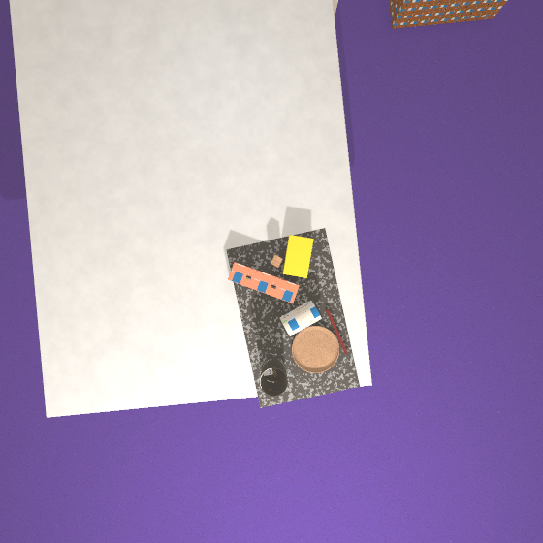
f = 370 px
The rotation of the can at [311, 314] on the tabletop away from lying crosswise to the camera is 29°.
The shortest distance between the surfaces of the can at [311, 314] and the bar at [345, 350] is 0.8 in.
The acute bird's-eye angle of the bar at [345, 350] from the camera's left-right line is 66°.
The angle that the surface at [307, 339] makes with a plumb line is 90°.
